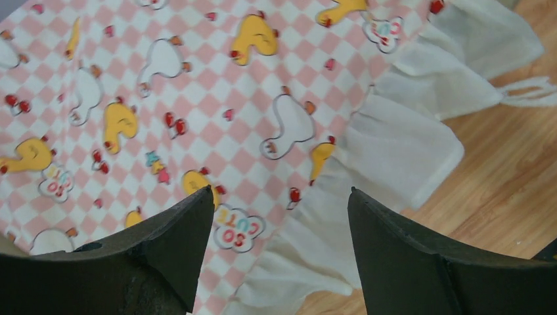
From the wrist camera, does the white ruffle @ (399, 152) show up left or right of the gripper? Right, no doubt.
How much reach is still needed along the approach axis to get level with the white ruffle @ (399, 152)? 7 centimeters more.
